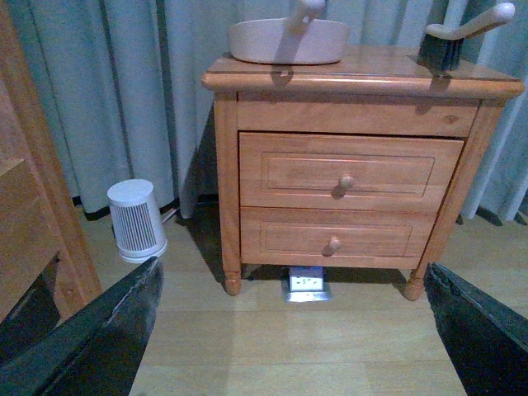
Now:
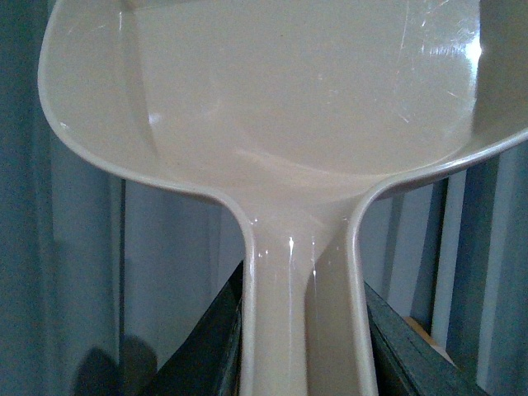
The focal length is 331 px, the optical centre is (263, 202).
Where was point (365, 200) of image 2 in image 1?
moved
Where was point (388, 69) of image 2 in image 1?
out of view
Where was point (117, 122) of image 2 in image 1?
out of view
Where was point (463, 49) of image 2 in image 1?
out of view
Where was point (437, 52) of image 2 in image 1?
out of view
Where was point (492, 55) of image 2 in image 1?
out of view
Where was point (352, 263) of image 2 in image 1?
moved
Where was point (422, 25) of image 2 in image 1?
out of view
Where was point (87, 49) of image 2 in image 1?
out of view
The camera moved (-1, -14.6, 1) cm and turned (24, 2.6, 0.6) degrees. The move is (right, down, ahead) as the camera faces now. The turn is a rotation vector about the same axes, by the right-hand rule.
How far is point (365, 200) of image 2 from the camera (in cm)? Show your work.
Match in image 1: it moved, so can't triangulate
Depth by eye ≈ 8.0 cm
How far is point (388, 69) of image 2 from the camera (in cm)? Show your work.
Match in image 1: out of view, so can't triangulate
Depth by eye ≈ 16.7 cm
